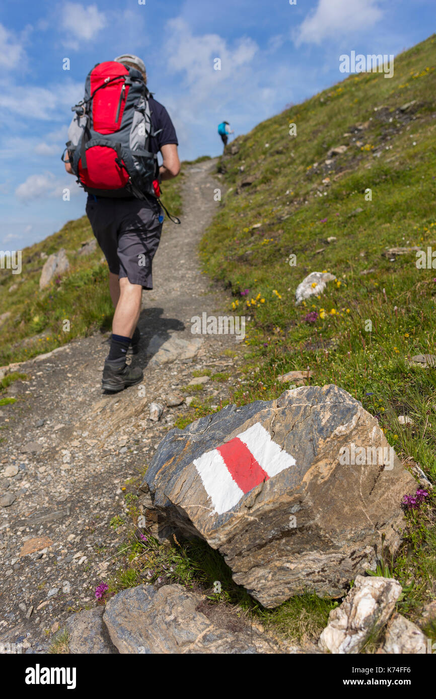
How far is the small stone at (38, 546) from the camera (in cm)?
353.7
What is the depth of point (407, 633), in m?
2.004
